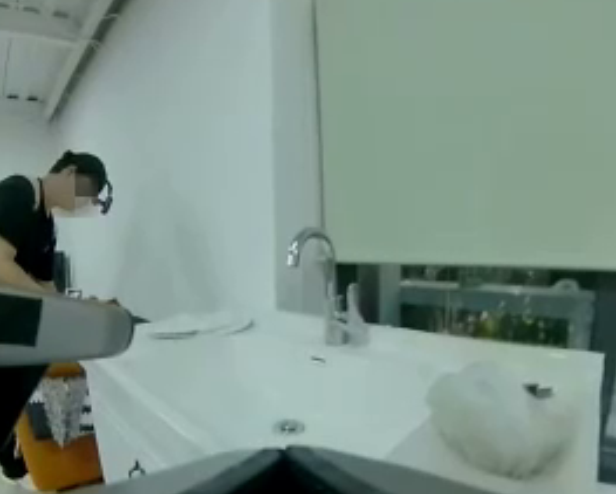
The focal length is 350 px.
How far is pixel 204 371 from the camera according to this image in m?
0.702

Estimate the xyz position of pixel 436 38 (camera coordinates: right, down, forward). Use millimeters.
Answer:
(335, -539, 821)

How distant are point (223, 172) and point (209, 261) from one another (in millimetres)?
316

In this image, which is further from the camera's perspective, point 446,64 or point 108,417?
point 446,64

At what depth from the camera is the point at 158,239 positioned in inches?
59.13

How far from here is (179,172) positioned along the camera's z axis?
1.357 meters

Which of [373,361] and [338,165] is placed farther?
[338,165]

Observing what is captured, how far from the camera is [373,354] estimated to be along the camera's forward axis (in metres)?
0.703

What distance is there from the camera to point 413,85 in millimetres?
876

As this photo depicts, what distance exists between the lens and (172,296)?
1.426 metres

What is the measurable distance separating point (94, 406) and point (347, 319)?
27.08 inches

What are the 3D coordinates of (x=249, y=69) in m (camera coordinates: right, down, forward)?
(-0.181, -0.568, 1.050)

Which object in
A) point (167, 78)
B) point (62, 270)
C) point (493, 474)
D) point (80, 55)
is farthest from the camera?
point (62, 270)

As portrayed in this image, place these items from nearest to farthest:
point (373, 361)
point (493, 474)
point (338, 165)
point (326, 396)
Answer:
1. point (493, 474)
2. point (326, 396)
3. point (373, 361)
4. point (338, 165)

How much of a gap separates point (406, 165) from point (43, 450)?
1.451 m

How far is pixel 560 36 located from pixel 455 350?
711 mm

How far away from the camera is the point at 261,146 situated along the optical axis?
3.344 ft

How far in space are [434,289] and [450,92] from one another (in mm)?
889

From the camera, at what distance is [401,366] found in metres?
0.635

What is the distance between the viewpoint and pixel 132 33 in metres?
1.791

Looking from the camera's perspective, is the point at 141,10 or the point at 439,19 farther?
the point at 141,10

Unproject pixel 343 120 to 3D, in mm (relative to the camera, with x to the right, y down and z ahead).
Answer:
(107, -381, 1032)

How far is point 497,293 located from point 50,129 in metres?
4.622
